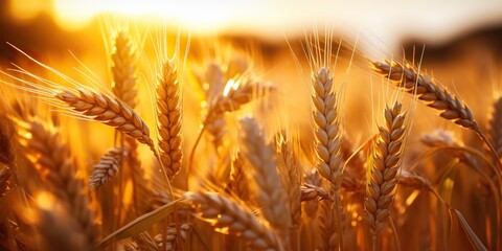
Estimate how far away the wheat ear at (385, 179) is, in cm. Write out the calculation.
Edges: (397, 101), (372, 239)
Real size ~ 9.7 cm
Apparent size = sqrt((397 - 372)**2 + (239 - 101)**2) = 140 px
Focal length ~ 690 px
Distance = focal length * real size / apparent size = 690 * 9.7 / 140 = 47.8 cm
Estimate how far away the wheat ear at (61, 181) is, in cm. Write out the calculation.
Edges: (17, 119), (94, 243)
Real size ~ 7.9 cm
Apparent size = sqrt((94 - 17)**2 + (243 - 119)**2) = 146 px
Distance = focal length * real size / apparent size = 690 * 7.9 / 146 = 37.3 cm
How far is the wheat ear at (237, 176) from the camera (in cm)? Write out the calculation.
Edges: (238, 151), (243, 200)
Real size ~ 3.7 cm
Apparent size = sqrt((243 - 238)**2 + (200 - 151)**2) = 49 px
Distance = focal length * real size / apparent size = 690 * 3.7 / 49 = 52.1 cm
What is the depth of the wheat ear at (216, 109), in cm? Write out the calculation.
Edges: (187, 172), (275, 86)
Real size ~ 10.8 cm
Apparent size = sqrt((275 - 187)**2 + (172 - 86)**2) = 123 px
Distance = focal length * real size / apparent size = 690 * 10.8 / 123 = 60.6 cm
